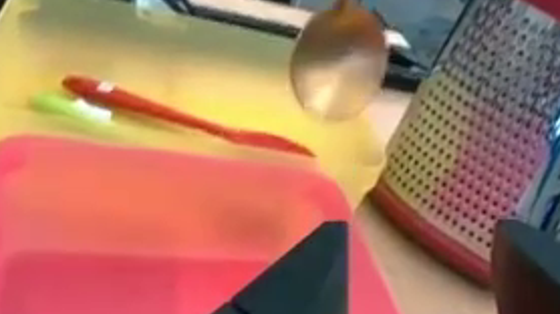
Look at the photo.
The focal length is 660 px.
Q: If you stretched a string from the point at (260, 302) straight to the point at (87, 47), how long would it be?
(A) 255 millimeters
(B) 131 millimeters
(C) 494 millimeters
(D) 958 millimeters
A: C
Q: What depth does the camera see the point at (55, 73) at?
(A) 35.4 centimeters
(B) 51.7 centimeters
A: B
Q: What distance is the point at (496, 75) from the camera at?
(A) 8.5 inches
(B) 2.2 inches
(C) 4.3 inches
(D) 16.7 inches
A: D
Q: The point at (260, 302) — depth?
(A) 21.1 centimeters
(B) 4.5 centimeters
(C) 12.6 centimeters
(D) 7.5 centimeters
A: D
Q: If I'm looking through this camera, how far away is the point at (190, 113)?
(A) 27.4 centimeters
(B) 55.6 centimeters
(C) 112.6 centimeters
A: B
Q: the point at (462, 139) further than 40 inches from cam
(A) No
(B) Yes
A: A
